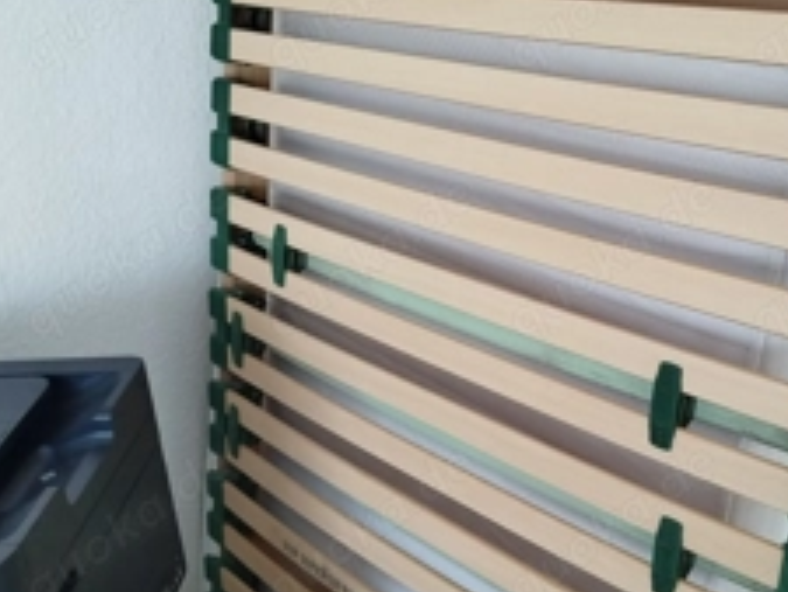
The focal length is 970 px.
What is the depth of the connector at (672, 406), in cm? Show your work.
Edges: (674, 363), (663, 450)
True size ≈ 7.8 cm
Apparent size = √((674 − 663)² + (450 − 363)²) = 88 px
Depth = focal length × true size ÷ apparent size = 970 × 7.8 ÷ 88 = 86.0 cm
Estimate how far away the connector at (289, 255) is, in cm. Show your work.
Edges: (281, 224), (281, 287)
True size ≈ 7.9 cm
Apparent size = 287 − 224 = 63 px
Depth = focal length × true size ÷ apparent size = 970 × 7.9 ÷ 63 = 121.6 cm
